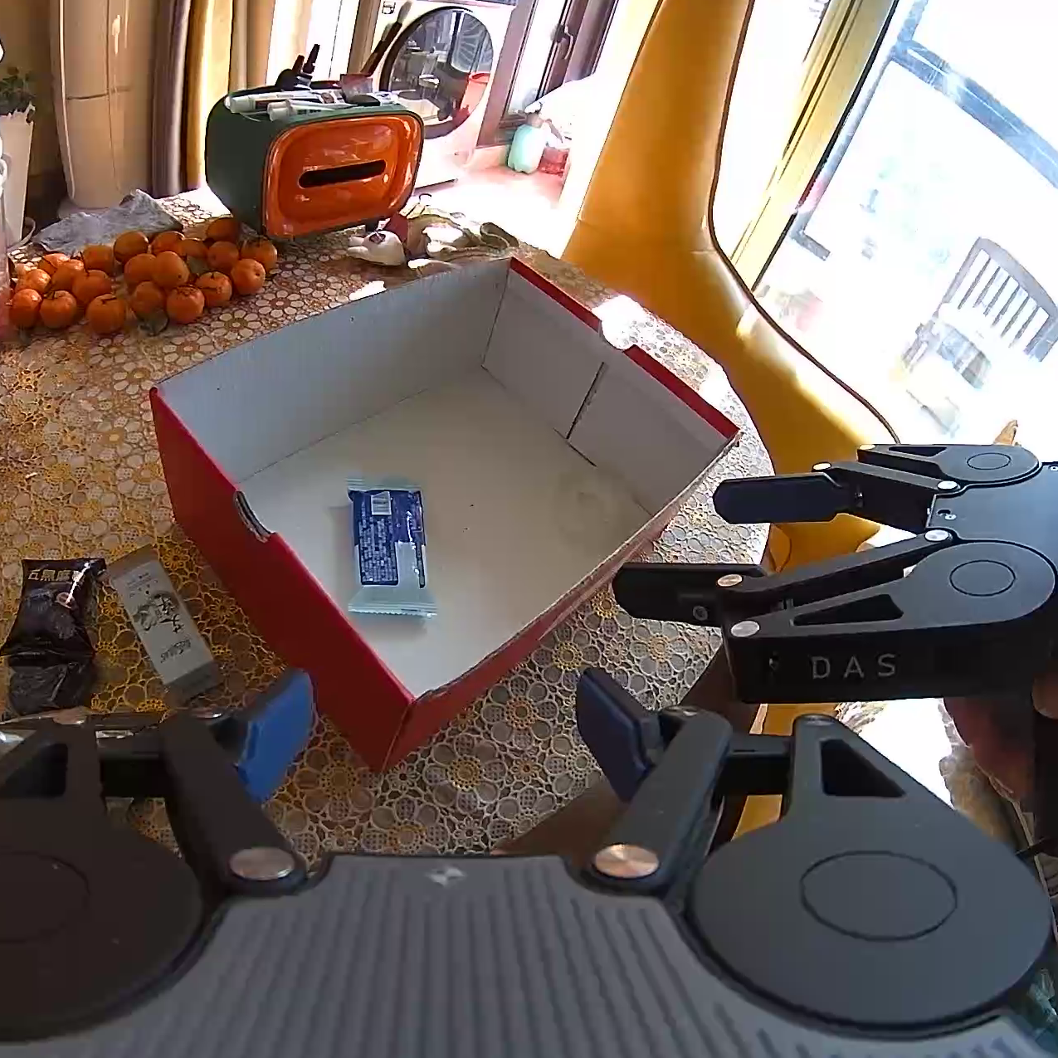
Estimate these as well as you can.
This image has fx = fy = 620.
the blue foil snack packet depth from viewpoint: 38.4 cm.
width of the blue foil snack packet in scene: 4.3 cm.
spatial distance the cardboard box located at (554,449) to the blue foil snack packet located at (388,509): 15.3 cm.
